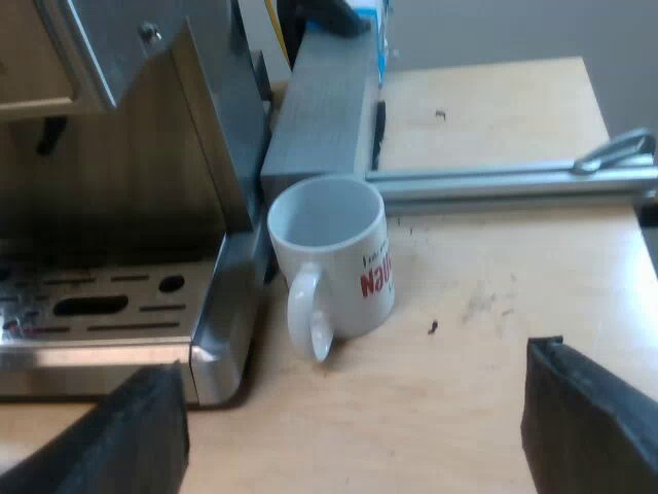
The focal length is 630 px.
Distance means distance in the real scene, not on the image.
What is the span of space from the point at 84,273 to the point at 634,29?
106.5 cm

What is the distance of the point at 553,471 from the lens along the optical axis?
0.330ft

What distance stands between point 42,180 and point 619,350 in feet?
1.422

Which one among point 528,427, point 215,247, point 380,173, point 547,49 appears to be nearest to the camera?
point 528,427

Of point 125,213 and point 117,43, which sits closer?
point 117,43

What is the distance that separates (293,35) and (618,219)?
1.394ft

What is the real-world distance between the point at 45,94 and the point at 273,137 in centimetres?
26.3

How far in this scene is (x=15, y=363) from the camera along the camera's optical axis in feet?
1.417

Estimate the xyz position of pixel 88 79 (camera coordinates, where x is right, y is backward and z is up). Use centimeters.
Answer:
(-11.4, -28.9, 8.2)

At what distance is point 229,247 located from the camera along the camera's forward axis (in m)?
0.479

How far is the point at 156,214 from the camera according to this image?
1.621 ft

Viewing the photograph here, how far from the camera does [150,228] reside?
503 mm

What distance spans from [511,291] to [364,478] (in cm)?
18.3

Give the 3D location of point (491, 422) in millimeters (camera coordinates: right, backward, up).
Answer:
(97, -400, -104)

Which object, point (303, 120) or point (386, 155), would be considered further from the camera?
point (386, 155)

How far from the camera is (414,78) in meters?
0.738

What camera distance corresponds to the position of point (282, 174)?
0.499 metres

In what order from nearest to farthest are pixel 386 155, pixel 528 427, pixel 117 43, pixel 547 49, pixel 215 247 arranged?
pixel 528 427 < pixel 117 43 < pixel 215 247 < pixel 386 155 < pixel 547 49

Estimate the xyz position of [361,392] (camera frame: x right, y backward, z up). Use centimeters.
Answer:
(1.6, -43.0, -9.2)

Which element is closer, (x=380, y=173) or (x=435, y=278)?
(x=435, y=278)

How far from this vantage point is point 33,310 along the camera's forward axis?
18.08 inches

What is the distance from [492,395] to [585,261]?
0.146m

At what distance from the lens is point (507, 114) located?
2.147 ft
